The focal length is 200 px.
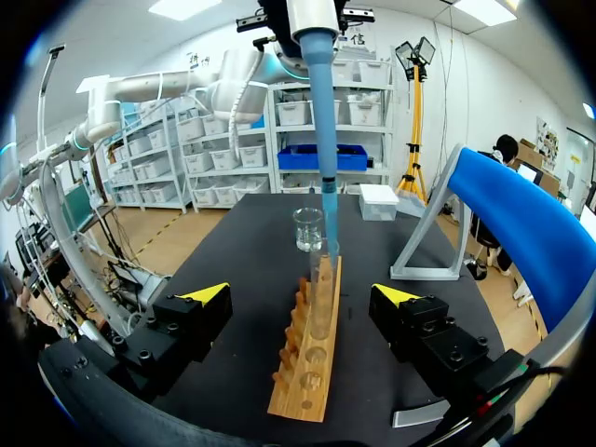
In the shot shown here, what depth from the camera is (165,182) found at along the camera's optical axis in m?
2.576

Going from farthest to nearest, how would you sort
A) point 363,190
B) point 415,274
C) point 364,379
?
point 363,190
point 415,274
point 364,379

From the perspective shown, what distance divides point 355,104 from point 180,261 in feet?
6.962

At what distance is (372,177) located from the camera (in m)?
2.218

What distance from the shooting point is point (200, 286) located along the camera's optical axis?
1.168 ft

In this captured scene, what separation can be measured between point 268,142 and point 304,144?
580 millimetres

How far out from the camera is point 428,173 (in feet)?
6.848

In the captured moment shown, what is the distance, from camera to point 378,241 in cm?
46.4

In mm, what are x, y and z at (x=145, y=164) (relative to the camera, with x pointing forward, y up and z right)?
(2193, 806, -2362)

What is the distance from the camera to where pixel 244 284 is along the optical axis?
0.367 m

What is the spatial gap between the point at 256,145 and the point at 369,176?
4.392 feet

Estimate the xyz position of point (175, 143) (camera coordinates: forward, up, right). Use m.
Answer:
(2.083, 0.980, -1.679)

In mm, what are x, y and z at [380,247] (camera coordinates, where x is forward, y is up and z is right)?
(446, -71, 189)

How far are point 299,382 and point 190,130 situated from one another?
7.668 feet

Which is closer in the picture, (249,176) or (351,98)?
(351,98)

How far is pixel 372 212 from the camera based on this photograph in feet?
1.779

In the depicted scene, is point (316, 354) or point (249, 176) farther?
point (249, 176)

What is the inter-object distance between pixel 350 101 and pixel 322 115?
5.671 ft

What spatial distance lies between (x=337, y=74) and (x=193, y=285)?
6.098ft

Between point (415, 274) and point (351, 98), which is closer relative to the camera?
point (415, 274)

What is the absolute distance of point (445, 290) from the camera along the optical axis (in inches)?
11.80

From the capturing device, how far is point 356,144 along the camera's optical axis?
215.9 cm

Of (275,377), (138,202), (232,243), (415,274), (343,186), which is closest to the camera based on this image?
(275,377)
